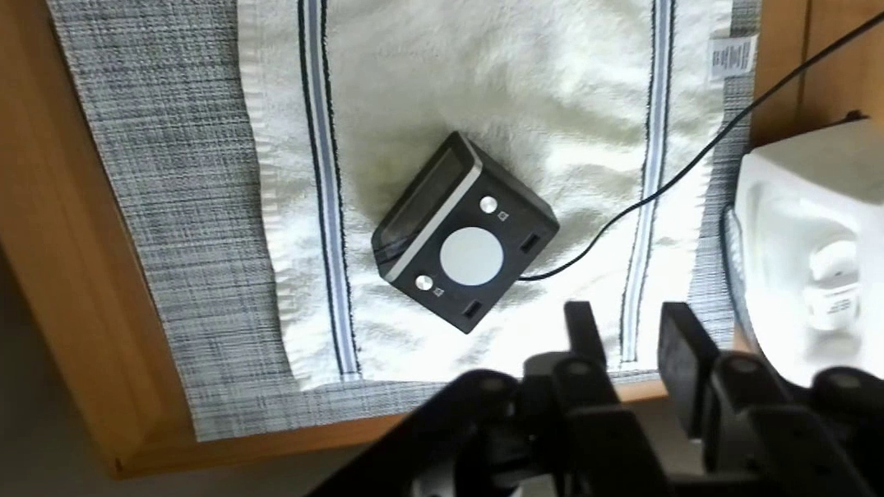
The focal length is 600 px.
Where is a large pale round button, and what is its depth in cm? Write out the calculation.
Pixel: (472, 257)
Endpoints: (439, 256), (503, 256)
Size in pixels = 503 - 439 = 64 px
Real size ≈ 4.1 cm
Distance = focal length × real size / size in pixels = 600 × 4.1 / 64 = 38.4 cm
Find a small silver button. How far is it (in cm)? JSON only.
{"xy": [489, 204], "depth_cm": 37.3}
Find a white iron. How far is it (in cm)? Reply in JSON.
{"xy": [830, 254], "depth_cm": 42.1}
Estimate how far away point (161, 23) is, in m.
0.370
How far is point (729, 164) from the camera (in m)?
0.455
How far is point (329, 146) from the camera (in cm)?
40.8
